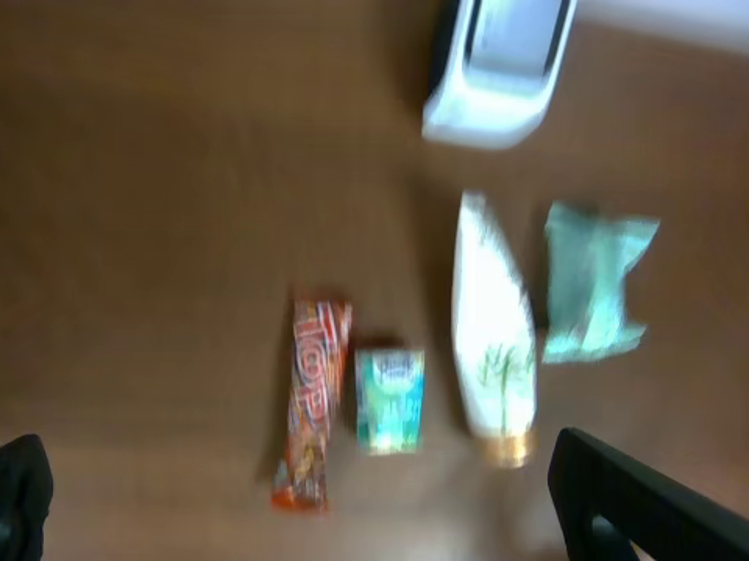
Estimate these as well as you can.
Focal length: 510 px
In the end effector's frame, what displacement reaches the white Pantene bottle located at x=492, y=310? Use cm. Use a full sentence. In gripper coordinates, the offset from the fingertips to the white Pantene bottle located at x=492, y=310 is 14.6 cm to the right, 12.2 cm down and 27.3 cm forward.
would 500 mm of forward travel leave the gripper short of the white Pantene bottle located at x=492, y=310 no
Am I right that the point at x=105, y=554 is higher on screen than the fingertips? No.
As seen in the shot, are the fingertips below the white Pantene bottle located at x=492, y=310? Yes.
